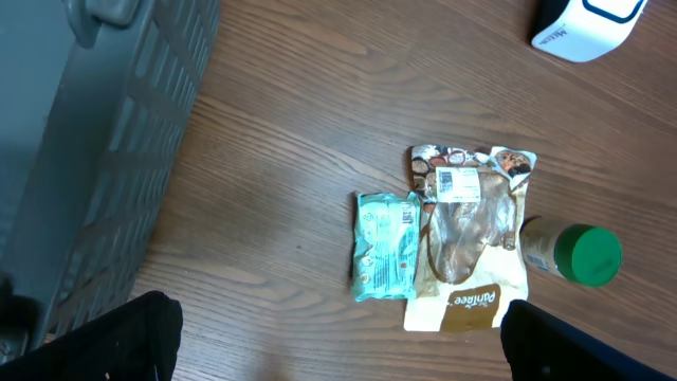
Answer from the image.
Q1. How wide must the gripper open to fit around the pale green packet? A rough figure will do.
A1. 3 inches

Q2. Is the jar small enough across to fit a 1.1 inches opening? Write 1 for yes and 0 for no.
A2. 0

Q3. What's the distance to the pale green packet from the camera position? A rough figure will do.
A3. 15 inches

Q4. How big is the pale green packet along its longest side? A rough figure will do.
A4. 4 inches

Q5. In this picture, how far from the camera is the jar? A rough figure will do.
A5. 14 inches

